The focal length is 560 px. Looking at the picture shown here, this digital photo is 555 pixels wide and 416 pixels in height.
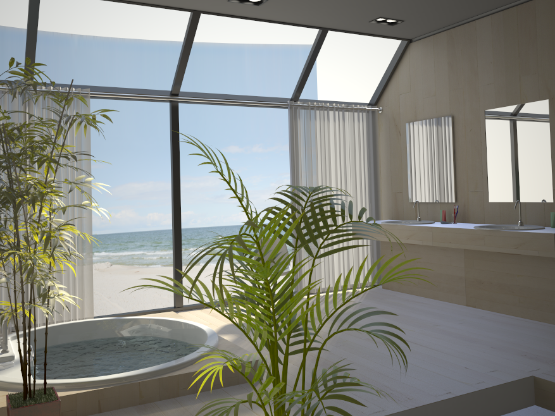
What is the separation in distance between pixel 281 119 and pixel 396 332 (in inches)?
494

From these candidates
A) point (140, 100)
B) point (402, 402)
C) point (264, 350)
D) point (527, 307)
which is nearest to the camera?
point (402, 402)

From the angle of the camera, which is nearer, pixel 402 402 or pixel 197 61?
pixel 402 402

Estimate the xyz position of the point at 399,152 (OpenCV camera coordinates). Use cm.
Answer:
(137, -62, 631)

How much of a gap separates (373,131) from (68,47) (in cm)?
1105

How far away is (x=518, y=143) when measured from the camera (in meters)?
4.99

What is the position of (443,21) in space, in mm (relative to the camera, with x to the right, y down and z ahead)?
(1625, -1826, 5437)

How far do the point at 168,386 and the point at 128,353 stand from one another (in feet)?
3.16

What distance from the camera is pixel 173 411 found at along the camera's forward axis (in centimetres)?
299

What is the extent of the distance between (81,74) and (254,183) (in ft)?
18.6

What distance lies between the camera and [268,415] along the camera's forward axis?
179cm

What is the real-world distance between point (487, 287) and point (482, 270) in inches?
6.2

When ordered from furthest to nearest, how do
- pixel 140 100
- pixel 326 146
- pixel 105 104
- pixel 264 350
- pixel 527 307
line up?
pixel 105 104 → pixel 326 146 → pixel 140 100 → pixel 527 307 → pixel 264 350

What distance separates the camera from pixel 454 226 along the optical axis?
5.14 m

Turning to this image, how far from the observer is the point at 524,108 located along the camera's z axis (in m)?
4.92

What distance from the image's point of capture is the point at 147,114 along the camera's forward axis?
15504mm

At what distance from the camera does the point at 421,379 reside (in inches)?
134

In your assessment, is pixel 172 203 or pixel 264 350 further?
pixel 172 203

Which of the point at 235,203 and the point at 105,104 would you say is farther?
the point at 235,203

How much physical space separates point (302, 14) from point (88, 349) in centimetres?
337

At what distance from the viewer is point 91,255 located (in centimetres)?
493

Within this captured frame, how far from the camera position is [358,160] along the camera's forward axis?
6399 mm

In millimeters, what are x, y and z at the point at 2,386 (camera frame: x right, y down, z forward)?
(-1469, 954, 3018)
